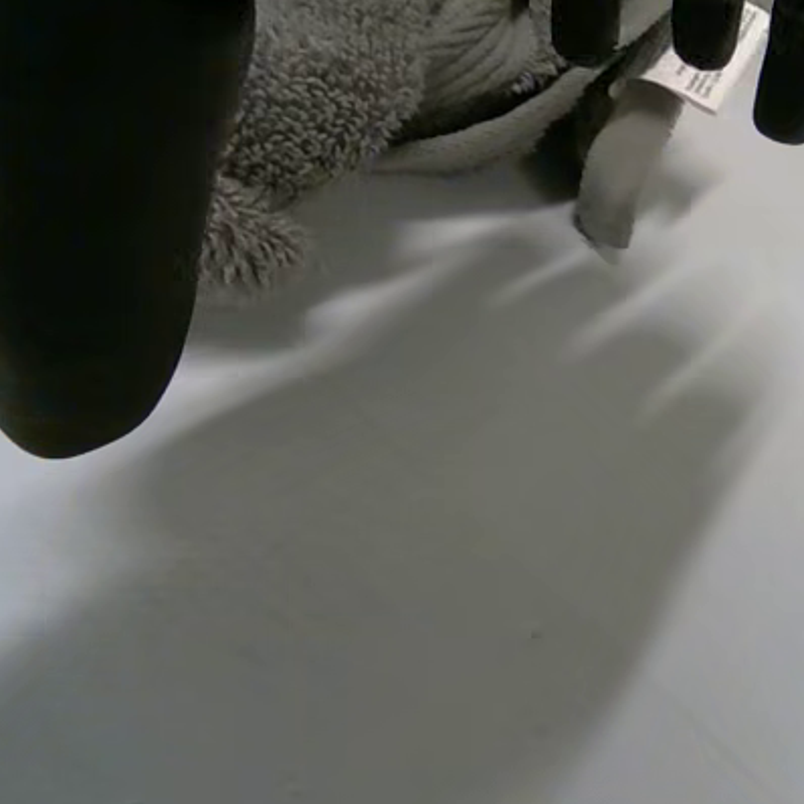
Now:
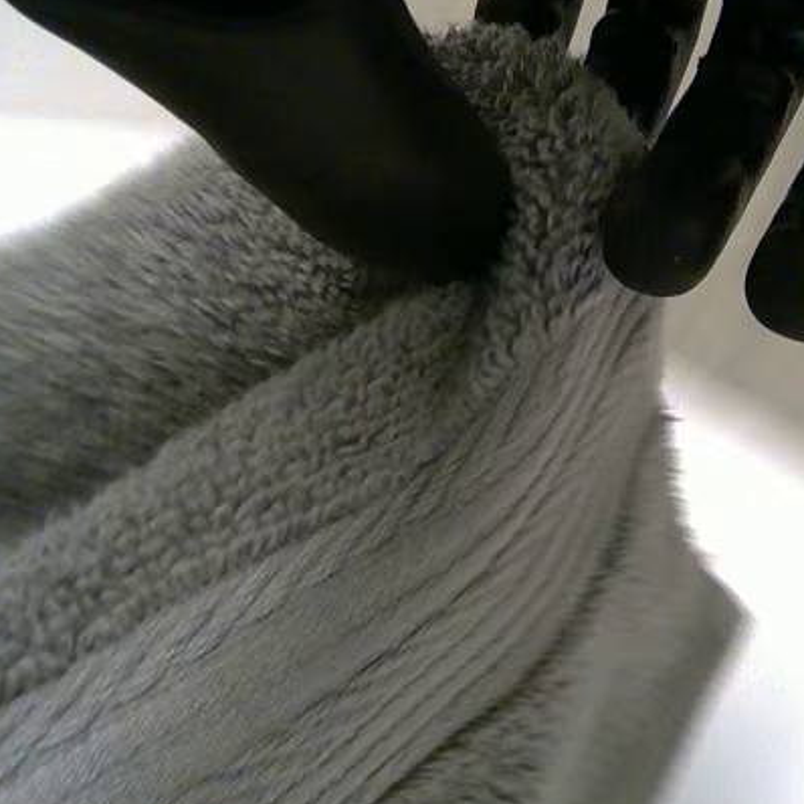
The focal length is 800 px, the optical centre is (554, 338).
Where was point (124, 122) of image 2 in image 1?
out of view
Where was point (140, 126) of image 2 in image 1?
out of view
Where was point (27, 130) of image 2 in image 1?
out of view
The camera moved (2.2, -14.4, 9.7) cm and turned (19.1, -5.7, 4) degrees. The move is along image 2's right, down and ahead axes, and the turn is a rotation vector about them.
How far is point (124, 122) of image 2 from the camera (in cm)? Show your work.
Same point in image 1: out of view, so can't triangulate
Depth by eye ≈ 75.7 cm
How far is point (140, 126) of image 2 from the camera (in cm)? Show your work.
Same point in image 1: out of view, so can't triangulate
Depth by eye ≈ 77.1 cm
